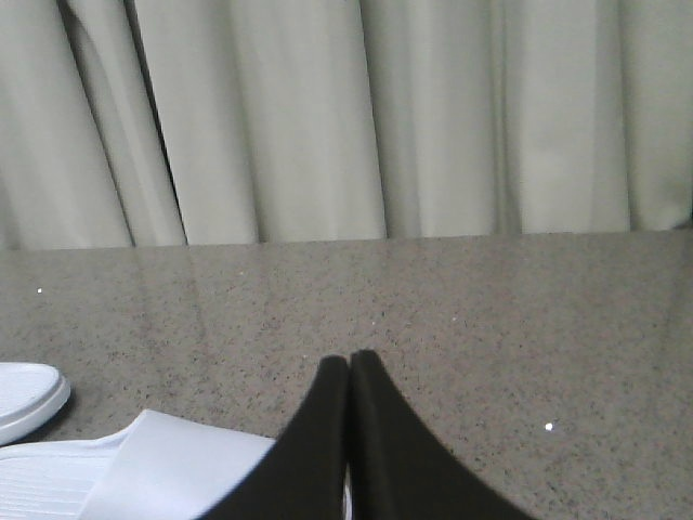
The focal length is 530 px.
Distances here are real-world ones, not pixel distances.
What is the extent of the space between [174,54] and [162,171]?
14.5cm

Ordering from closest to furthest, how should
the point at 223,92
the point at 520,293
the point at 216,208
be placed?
the point at 520,293 → the point at 223,92 → the point at 216,208

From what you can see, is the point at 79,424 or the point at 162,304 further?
the point at 162,304

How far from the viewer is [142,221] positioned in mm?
708

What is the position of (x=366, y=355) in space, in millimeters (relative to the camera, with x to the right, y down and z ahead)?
(3, 23, 112)

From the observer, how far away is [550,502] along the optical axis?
30.0cm

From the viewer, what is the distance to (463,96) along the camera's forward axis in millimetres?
605

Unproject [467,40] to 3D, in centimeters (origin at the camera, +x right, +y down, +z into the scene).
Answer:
(12.7, -22.8, 58.4)

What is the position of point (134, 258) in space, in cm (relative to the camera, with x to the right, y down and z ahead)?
(-27.3, 1.2, 67.2)

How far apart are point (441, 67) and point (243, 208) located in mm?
295

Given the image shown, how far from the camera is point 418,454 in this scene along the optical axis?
7.5 cm

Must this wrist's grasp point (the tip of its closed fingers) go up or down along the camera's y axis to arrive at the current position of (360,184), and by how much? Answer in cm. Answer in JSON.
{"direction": "up", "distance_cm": 11.0}

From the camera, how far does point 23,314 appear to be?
55.4 cm

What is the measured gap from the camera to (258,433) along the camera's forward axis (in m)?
0.367

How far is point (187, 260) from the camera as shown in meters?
0.653

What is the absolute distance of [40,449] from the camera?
13.07 inches

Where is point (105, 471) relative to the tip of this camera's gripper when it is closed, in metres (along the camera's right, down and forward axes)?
(-0.120, 0.077, 0.144)

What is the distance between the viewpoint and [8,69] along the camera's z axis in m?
0.648

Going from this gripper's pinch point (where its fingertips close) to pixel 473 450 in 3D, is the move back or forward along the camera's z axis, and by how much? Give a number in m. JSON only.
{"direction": "forward", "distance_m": 0.221}

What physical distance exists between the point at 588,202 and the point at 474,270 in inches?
7.02

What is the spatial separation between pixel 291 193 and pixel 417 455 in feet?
2.059

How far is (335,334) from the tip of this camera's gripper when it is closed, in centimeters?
36.2

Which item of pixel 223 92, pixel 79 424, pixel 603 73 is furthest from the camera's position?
pixel 223 92

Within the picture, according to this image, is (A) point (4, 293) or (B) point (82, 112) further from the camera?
(B) point (82, 112)

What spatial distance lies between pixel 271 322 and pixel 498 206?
33.0cm

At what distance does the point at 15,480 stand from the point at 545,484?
31.0 cm

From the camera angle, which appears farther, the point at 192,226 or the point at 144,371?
the point at 192,226
